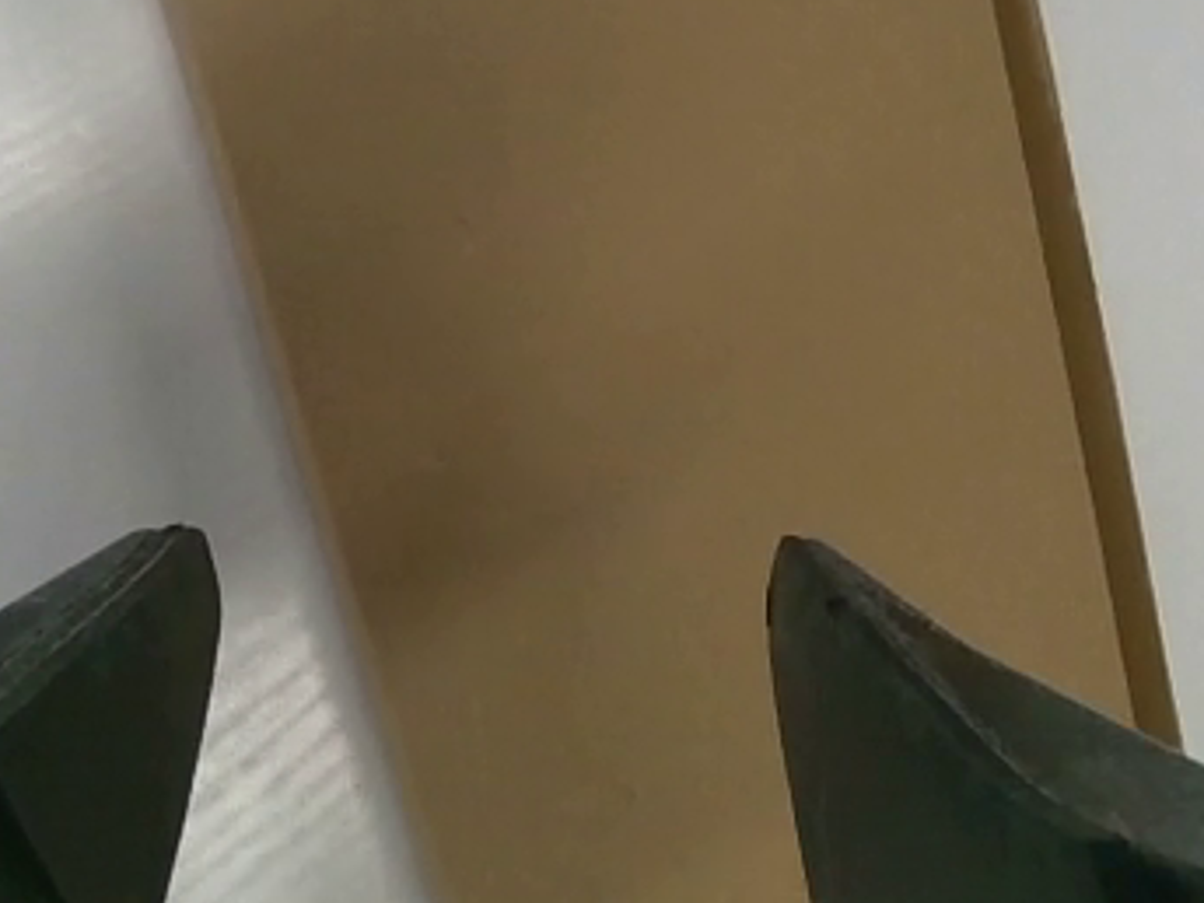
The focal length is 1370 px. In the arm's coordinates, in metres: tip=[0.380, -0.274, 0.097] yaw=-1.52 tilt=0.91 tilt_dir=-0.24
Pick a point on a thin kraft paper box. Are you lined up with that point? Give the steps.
Thin kraft paper box: pixel (628, 110)
Going straight down, the gripper lands at: (360, 493)
Offset right in the image: about 0.041 m
Offset up in the image: about 0.058 m
Image right, in the arm's axes = (cos(yaw), sin(yaw)) = (cos(-1.52), sin(-1.52)) = (0.051, -0.999)
Image up, in the arm's axes = (-sin(yaw), cos(yaw)) = (0.999, 0.051)
Move = offset right * image right + offset up * image up = 0.041 * (0.051, -0.999) + 0.058 * (0.999, 0.051) = (0.060, -0.038) m
Target = tip + move = (0.380, -0.274) + (0.060, -0.038) = (0.440, -0.312) m
Length of the move = sqrt(0.060^2 + (-0.038)^2) = 0.071 m
Lined up (within 0.02 m)? 0.071 >= 0.02, so no
